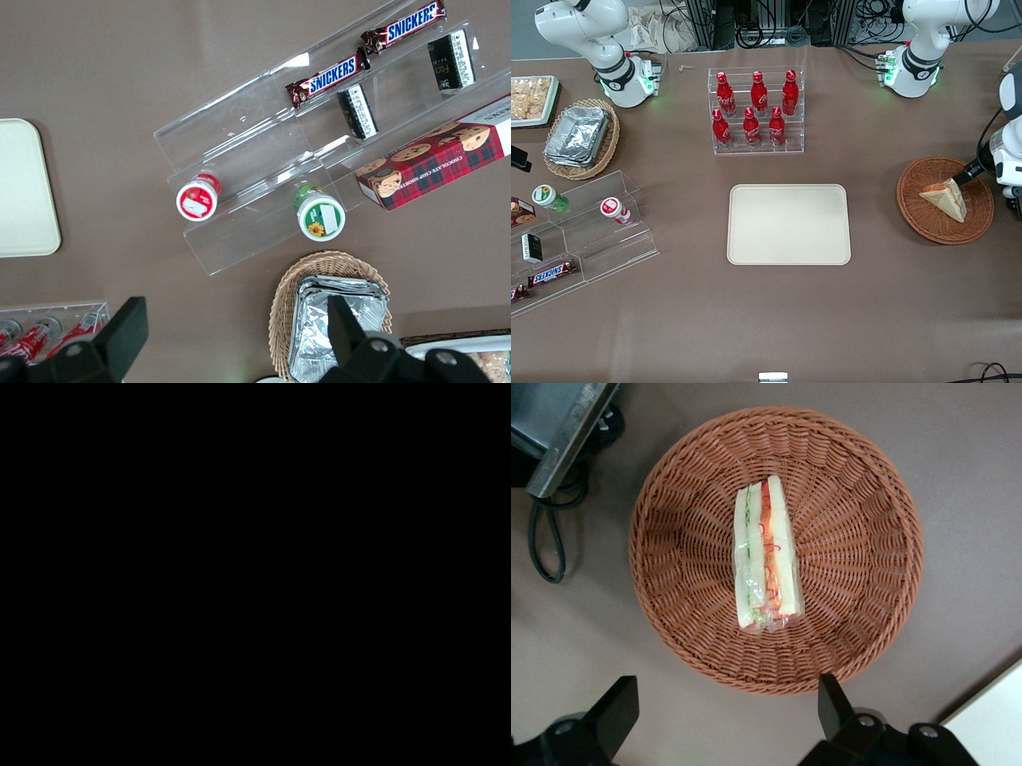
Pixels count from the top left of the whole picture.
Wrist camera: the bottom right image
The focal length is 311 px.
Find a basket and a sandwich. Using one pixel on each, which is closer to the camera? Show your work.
Basket: pixel (863, 519), depth: about 32.3 cm
Sandwich: pixel (767, 559), depth: about 25.9 cm
Comparison: 25.9 < 32.3
Answer: sandwich
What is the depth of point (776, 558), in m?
0.26
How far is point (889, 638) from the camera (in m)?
0.31
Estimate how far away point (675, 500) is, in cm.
32.4
